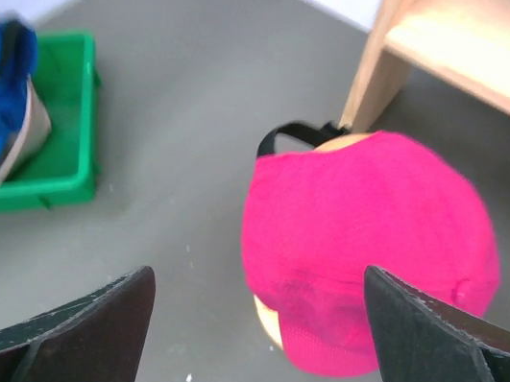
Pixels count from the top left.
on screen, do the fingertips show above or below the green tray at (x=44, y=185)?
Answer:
below
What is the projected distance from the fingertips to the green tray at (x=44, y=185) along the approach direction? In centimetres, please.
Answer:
20.9 centimetres
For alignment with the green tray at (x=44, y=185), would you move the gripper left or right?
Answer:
left
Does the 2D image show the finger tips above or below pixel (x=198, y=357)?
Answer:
above
